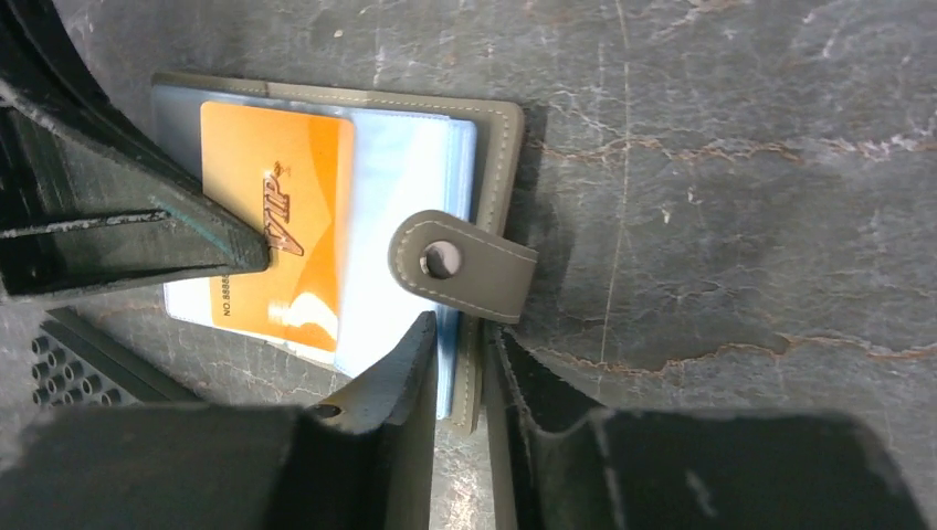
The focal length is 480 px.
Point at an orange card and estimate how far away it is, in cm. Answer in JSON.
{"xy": [277, 154], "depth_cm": 16.3}
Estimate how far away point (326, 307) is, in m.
0.17
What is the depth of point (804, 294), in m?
0.12
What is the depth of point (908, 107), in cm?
10.1
